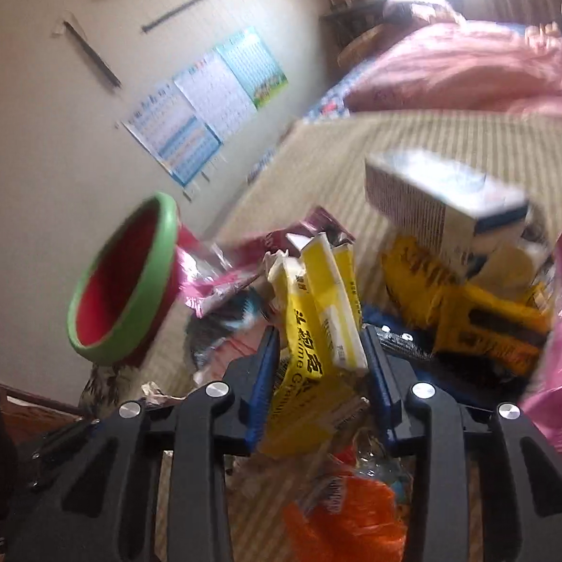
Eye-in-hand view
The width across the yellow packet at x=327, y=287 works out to 0.5 in.
